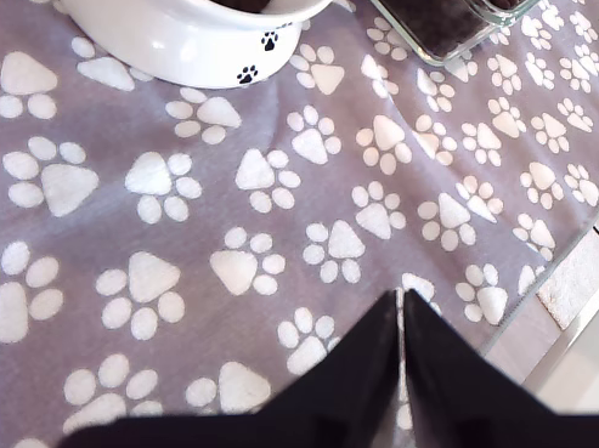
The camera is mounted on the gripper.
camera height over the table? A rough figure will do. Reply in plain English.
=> The camera is at 221 mm.
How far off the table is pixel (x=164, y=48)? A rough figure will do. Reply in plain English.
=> Its height is 20 mm.
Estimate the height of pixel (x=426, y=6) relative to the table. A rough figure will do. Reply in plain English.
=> It's 31 mm up.
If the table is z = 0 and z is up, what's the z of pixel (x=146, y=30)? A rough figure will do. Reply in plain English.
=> Its height is 25 mm.
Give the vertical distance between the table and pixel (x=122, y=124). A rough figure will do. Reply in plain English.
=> It's 0 mm up.
